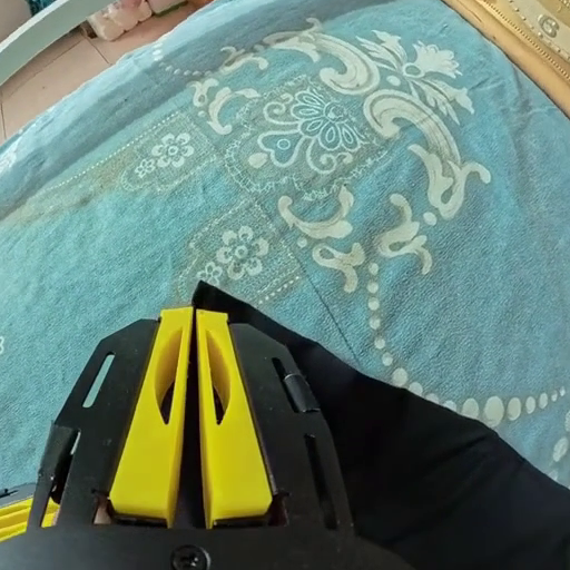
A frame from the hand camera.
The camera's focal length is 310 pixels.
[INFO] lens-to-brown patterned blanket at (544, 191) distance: Brown patterned blanket not visible
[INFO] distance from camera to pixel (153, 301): 9.2 inches
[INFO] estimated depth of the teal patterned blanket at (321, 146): 10.7 inches
